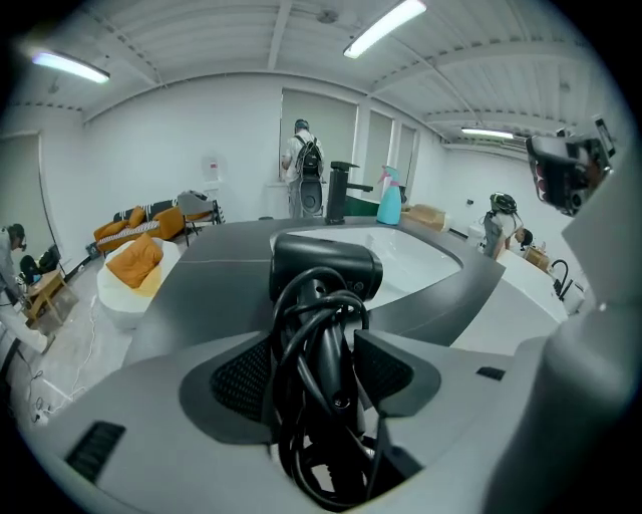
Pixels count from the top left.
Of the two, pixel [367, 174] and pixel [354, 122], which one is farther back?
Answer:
Pixel [367, 174]
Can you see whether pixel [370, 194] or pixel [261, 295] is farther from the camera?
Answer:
Pixel [370, 194]
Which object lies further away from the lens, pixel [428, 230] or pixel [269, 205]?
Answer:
Pixel [269, 205]
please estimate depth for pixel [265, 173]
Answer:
Around 2.40 m
